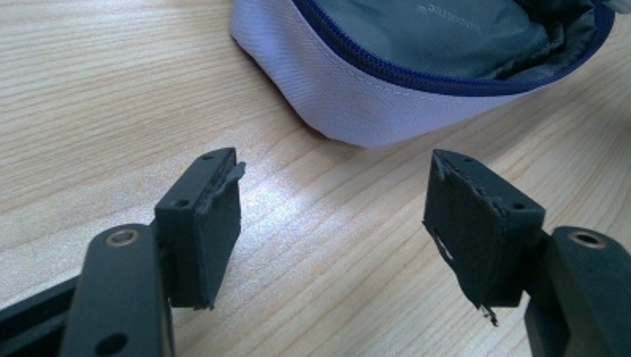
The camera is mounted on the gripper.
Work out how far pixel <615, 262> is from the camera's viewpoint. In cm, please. Roughly 6.1 centimeters from the viewpoint.
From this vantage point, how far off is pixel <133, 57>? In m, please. I'd estimate 0.139 meters.
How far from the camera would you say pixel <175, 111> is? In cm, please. 13.4 centimeters.
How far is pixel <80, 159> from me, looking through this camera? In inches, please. Looks like 4.5 inches.
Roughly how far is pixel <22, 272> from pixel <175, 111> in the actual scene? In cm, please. Around 7.1 centimeters.
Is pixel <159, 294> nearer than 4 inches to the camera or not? yes
